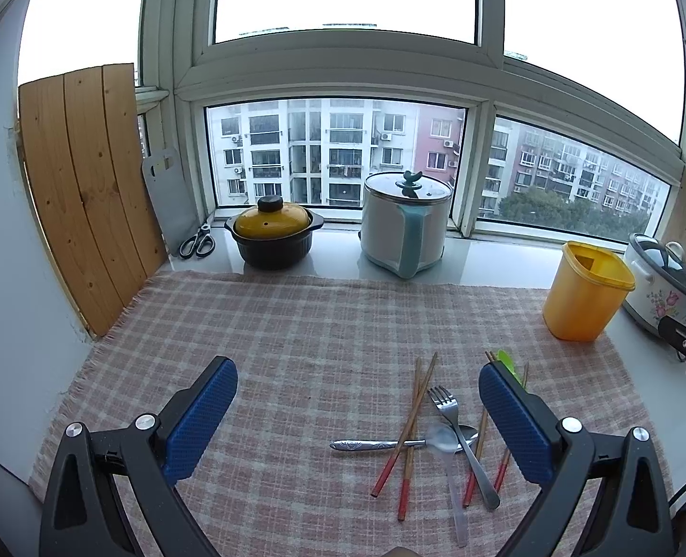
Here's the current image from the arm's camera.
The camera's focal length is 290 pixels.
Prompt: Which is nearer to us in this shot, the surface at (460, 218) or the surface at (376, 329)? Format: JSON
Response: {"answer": "surface at (376, 329)"}

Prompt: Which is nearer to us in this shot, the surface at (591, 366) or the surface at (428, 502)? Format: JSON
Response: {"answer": "surface at (428, 502)"}

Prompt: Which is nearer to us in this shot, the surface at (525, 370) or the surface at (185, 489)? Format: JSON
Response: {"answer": "surface at (185, 489)"}

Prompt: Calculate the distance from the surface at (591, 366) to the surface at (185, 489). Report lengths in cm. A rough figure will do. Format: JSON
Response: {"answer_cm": 60}

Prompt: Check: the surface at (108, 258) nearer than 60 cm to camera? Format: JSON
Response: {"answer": true}

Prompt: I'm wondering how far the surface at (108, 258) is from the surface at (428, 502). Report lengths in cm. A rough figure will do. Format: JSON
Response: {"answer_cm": 60}

